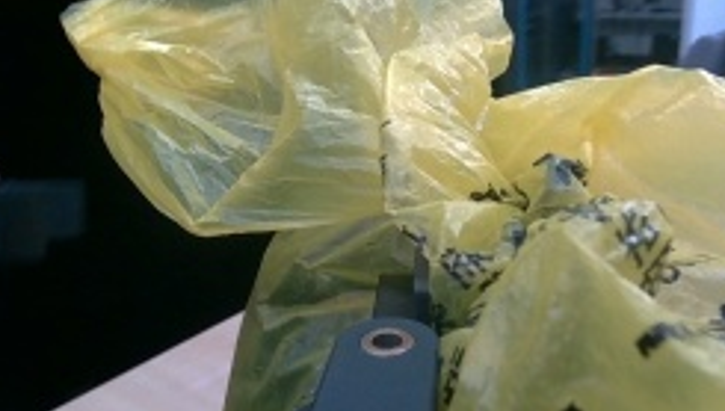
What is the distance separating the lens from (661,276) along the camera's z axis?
9.2 centimetres

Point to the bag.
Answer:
(646, 291)

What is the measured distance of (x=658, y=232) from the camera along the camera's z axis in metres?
0.097

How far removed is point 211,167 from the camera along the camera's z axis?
0.522 feet

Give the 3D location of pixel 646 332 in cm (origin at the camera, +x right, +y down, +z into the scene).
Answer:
(3.3, 1.5, 7.0)

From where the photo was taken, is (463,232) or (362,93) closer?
(463,232)

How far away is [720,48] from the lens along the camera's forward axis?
121.64 inches

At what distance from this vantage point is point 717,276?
0.088 m

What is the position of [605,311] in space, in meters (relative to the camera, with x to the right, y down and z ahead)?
(0.029, 0.013, 0.074)

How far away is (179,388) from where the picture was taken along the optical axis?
601mm

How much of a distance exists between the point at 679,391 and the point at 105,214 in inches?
46.96

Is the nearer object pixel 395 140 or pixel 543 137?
pixel 395 140

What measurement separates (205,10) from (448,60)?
6.5 centimetres

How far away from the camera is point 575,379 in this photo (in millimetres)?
73

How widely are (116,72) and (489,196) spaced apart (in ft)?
0.324

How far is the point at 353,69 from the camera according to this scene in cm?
15.4

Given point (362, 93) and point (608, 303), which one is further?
point (362, 93)

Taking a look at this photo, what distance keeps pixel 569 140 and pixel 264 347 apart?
91 millimetres
